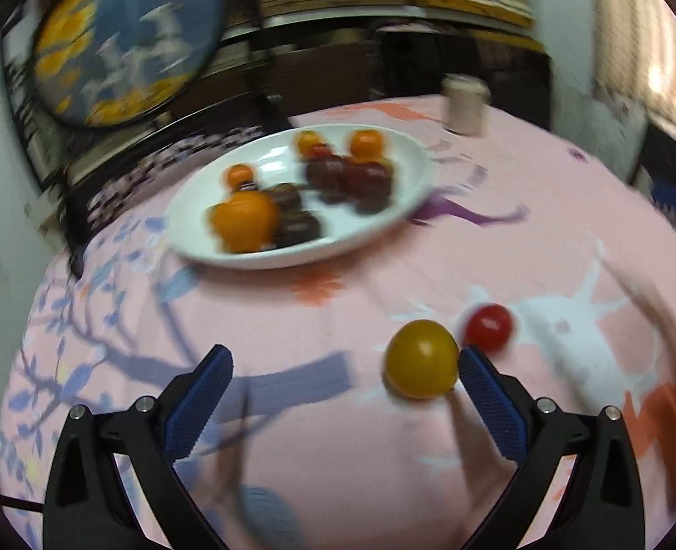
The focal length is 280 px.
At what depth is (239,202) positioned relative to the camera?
15.4 cm

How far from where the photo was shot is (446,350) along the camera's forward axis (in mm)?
110

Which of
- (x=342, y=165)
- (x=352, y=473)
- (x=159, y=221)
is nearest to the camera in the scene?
(x=352, y=473)

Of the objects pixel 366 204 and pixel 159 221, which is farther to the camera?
pixel 159 221

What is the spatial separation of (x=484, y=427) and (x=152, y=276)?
0.269 metres

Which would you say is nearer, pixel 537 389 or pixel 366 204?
pixel 537 389

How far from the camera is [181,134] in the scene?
0.313m

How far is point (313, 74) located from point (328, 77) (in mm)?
60

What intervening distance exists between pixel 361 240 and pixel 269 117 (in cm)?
31.8

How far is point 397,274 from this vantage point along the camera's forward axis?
0.180 m

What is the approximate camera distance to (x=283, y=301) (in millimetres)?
178

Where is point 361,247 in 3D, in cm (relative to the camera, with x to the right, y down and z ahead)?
(1.7, -2.0, 20.1)

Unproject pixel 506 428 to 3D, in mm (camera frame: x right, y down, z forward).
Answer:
(52, 48, 65)

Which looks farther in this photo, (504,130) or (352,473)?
(504,130)

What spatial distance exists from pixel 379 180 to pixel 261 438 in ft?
0.604

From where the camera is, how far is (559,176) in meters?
0.243

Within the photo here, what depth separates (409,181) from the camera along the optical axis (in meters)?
0.232

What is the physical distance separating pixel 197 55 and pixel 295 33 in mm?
853

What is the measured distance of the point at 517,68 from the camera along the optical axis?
1067 millimetres

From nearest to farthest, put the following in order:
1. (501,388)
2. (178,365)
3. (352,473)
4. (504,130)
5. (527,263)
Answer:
(501,388) < (352,473) < (178,365) < (527,263) < (504,130)

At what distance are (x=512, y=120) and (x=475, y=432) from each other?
0.529 metres

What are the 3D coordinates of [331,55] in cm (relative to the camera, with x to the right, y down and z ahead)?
(-2.9, -83.8, 82.4)

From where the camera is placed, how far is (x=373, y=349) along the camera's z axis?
5.76 inches
